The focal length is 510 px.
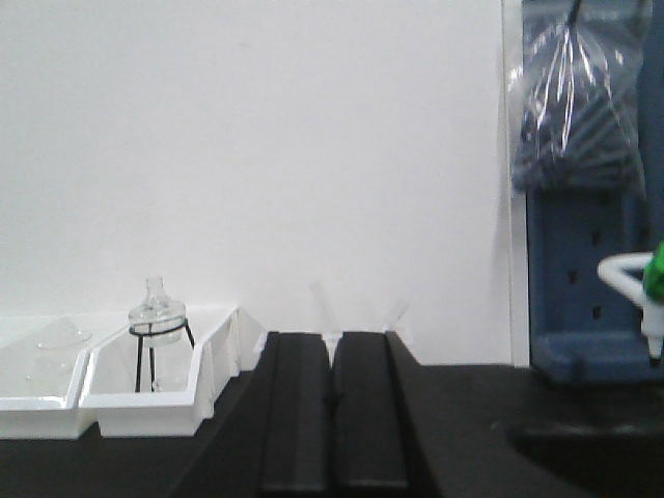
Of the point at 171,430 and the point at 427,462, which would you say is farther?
the point at 171,430

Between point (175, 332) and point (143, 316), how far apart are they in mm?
49

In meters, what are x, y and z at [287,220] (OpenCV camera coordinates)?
(-0.071, -0.017, 0.847)

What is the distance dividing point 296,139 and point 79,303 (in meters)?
0.471

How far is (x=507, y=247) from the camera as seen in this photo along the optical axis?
825mm

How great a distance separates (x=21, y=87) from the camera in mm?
846

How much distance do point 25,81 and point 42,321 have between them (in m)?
0.397

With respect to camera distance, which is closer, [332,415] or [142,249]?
[332,415]

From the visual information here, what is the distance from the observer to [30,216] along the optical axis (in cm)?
87.6

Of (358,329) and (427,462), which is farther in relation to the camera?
(358,329)

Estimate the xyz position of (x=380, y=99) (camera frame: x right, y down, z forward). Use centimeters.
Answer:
(7.8, -20.8, 81.1)

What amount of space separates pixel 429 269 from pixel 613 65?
399mm

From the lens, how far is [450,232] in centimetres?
83.0

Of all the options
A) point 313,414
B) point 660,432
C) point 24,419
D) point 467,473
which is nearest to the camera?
point 467,473

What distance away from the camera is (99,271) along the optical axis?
883 mm

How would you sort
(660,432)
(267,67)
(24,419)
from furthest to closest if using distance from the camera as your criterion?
1. (267,67)
2. (24,419)
3. (660,432)

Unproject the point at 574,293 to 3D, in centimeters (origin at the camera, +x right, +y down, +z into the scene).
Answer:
(37.4, 9.6, 79.5)

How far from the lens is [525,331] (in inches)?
32.52

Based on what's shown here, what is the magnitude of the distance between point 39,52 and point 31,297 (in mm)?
411

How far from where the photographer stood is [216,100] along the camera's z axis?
2.714ft

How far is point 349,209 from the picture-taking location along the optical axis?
2.747 feet

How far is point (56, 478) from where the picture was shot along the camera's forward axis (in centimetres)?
60.1

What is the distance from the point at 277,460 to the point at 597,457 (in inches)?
27.22
